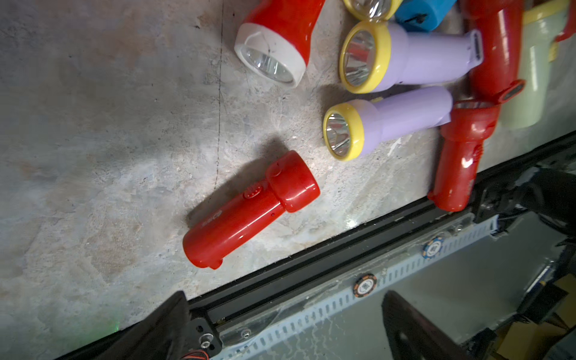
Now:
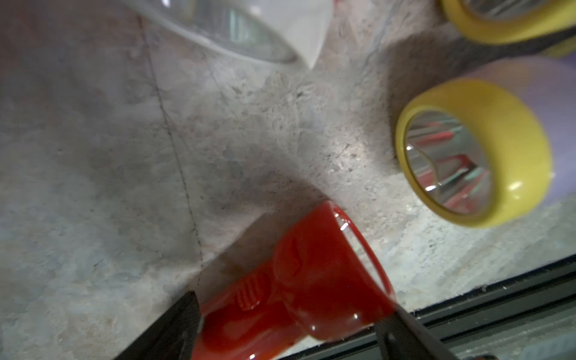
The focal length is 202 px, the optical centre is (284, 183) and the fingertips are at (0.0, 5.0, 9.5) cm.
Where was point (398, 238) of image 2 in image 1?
[323, 184]
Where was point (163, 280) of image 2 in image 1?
[187, 195]
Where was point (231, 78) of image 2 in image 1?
[255, 83]
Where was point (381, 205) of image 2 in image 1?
[315, 162]
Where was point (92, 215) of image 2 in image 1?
[158, 142]
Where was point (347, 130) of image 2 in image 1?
[302, 119]
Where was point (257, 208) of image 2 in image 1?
[254, 153]
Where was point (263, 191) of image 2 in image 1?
[259, 144]
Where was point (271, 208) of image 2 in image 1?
[261, 155]
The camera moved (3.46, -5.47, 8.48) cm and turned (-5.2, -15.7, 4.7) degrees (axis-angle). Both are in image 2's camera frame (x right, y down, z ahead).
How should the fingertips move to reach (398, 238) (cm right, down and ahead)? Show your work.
In image 1: (323, 184)
Lens distortion: small
Without the rotation = (323, 184) rotated by (5.2, 15.7, -4.7) degrees = (385, 159)
Parallax in y = 159 - 238 = -79 px
Pixels from centre = 159 - 183 = -24 px
Depth = (focal length · move down - pixels from centre · move ahead) / parallax = (202 · (-5.47) - (-24) · 8.48) / (-79) = (-1104.94 - (-203.52)) / (-79) = -901.42 / (-79) = 11.4 cm
Right of the camera ≈ 6.5 cm
Down from the camera ≈ 2.9 cm
From the fingertips = (right, down, depth) - fingertips = (6.5, 2.9, 11.4) - (0.0, 5.0, 9.5) = (6.5, -2.1, 1.9) cm
Would closing now pinch that exact spot? no
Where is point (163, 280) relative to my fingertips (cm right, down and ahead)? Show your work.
In image 1: (187, 195)
Lens distortion: small
Without the rotation = (187, 195) rotated by (5.2, 15.7, -4.7) degrees = (249, 181)
Parallax in y = 181 - 280 = -99 px
Pixels from centre = 181 - 183 = -2 px
Depth = (focal length · move down - pixels from centre · move ahead) / parallax = (202 · (-5.47) - (-2) · 8.48) / (-99) = (-1104.94 - (-16.96)) / (-99) = -1087.98 / (-99) = 11.0 cm
Right of the camera ≈ -6.6 cm
Down from the camera ≈ 4.9 cm
From the fingertips = (right, down, depth) - fingertips = (-6.6, 4.9, 11.0) - (0.0, 5.0, 9.5) = (-6.6, -0.1, 1.5) cm
Would closing now pinch that exact spot? no
